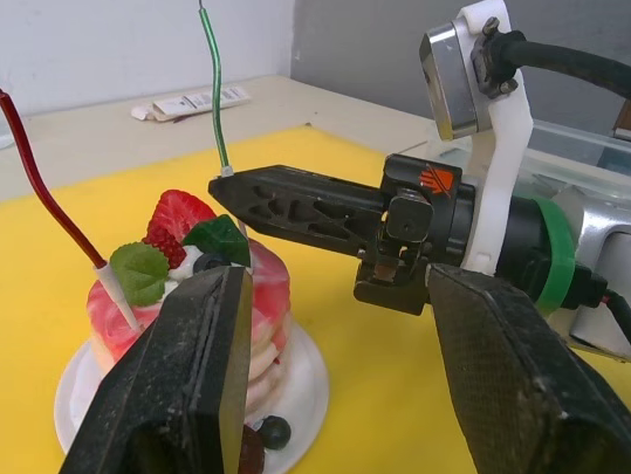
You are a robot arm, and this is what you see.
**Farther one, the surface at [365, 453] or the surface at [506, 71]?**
Comparing the surface at [506, 71] and the surface at [365, 453], the more distant object is the surface at [365, 453].

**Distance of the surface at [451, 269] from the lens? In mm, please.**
Looking through the camera, the surface at [451, 269] is about 93 millimeters away.

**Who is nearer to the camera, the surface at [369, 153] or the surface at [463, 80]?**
When the surface at [369, 153] and the surface at [463, 80] are compared by distance to the camera, the closer is the surface at [463, 80].

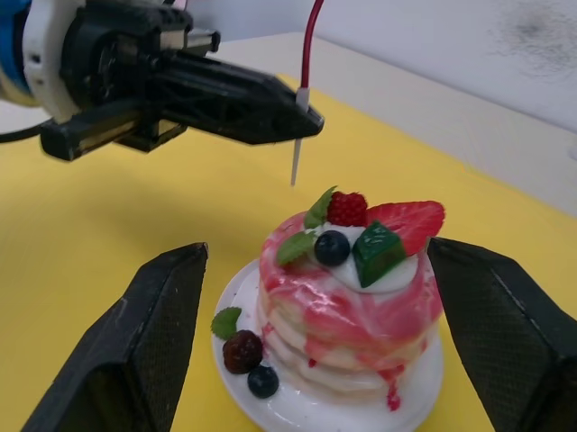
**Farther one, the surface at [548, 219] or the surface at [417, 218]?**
Comparing the surface at [417, 218] and the surface at [548, 219], the more distant object is the surface at [548, 219].

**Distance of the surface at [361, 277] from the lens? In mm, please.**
Looking through the camera, the surface at [361, 277] is about 136 millimeters away.

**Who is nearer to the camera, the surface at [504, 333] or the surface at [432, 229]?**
When the surface at [504, 333] and the surface at [432, 229] are compared by distance to the camera, the closer is the surface at [504, 333].

